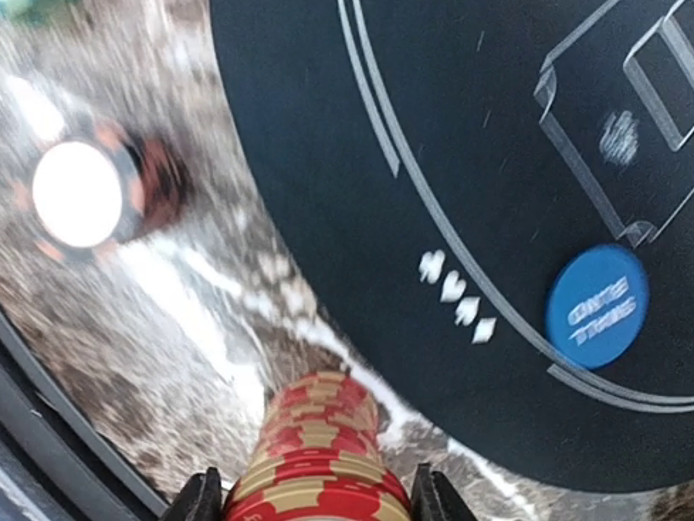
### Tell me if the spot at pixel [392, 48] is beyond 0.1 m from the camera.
Yes

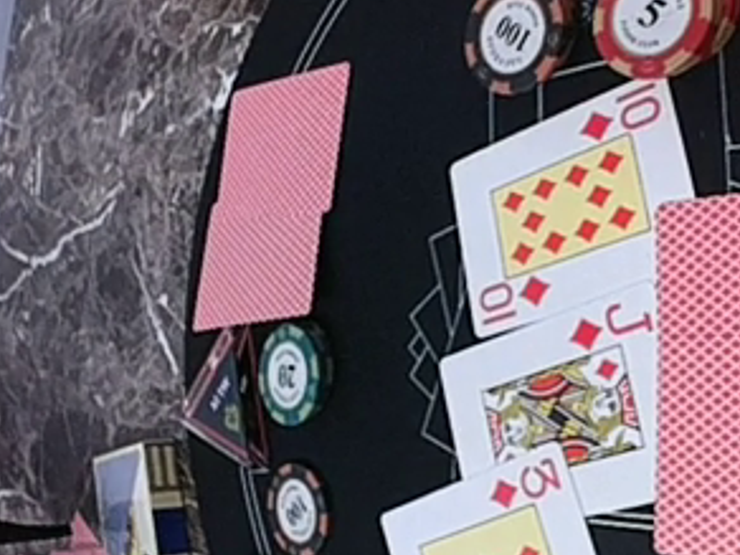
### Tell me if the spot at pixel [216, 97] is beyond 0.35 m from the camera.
Yes

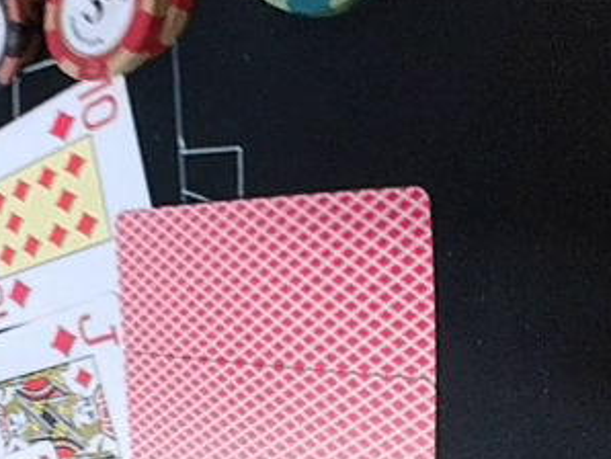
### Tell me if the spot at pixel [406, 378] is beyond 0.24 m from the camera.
No

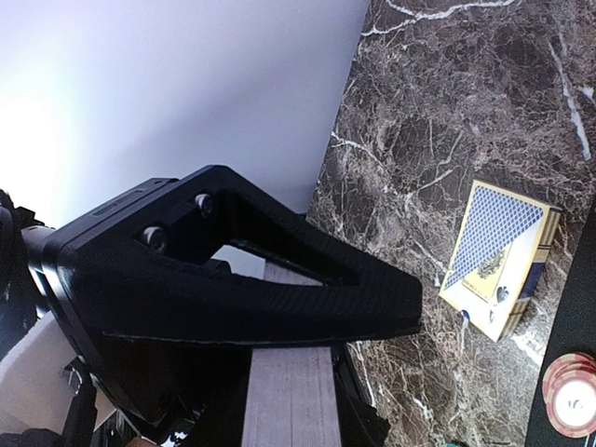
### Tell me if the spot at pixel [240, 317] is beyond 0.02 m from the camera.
Yes

